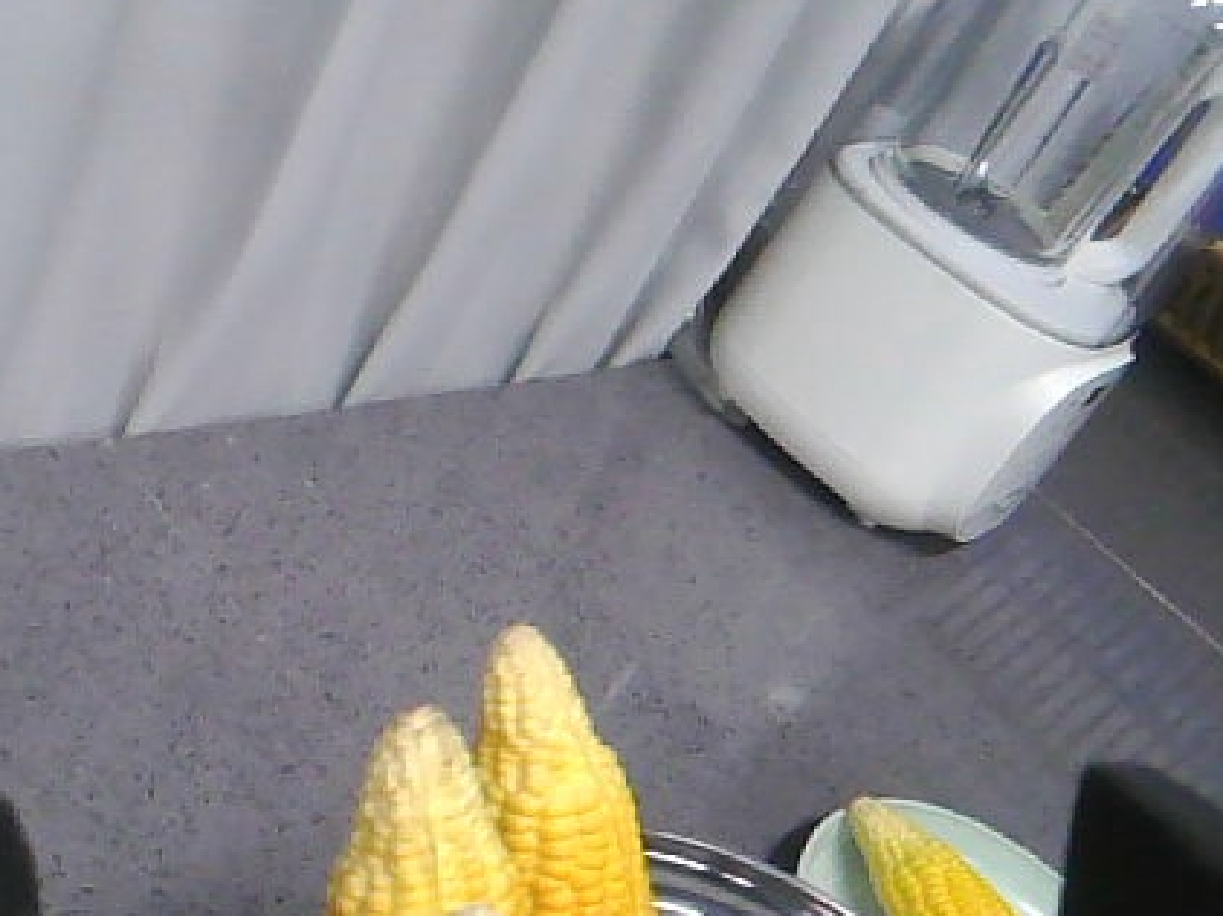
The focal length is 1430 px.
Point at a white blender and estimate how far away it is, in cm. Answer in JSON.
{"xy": [931, 323], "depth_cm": 80.3}
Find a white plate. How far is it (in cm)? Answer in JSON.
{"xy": [949, 824], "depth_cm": 64.6}
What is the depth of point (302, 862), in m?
0.50
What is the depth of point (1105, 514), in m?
1.08
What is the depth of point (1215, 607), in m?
1.04
